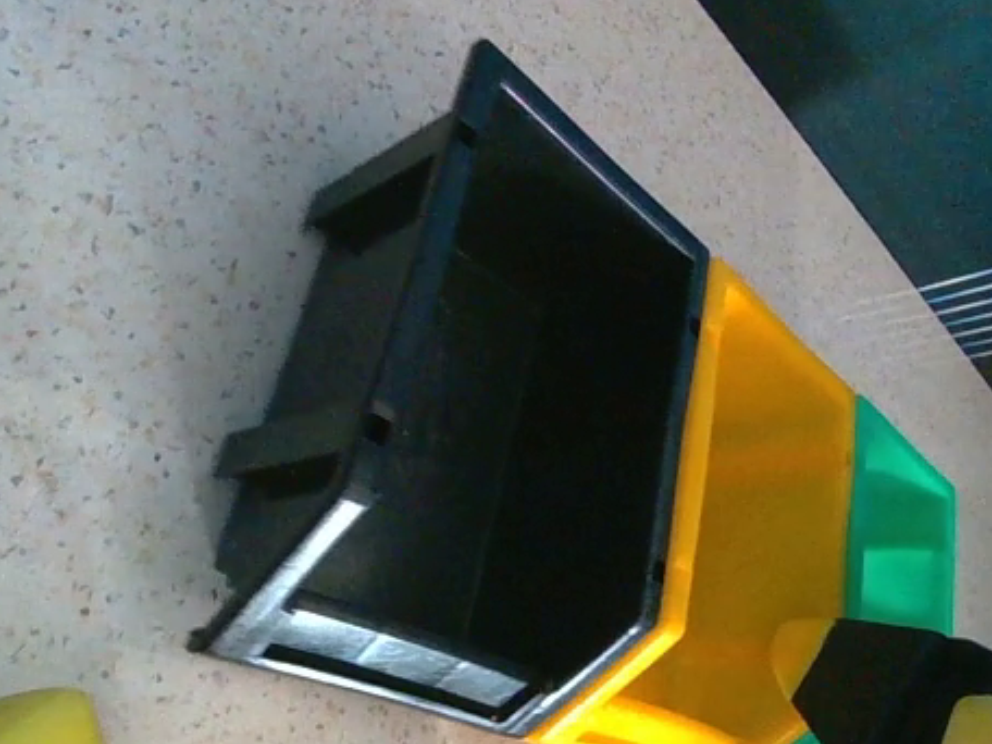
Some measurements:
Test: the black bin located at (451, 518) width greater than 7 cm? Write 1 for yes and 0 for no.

1

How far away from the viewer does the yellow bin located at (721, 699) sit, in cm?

It's roughly 32.6 cm from the lens.

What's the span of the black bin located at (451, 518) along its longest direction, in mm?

That's around 178 mm.

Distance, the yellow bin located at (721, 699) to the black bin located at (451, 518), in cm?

Looks like 12.8 cm.

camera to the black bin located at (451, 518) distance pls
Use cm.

Roughly 30.4 cm from the viewpoint.

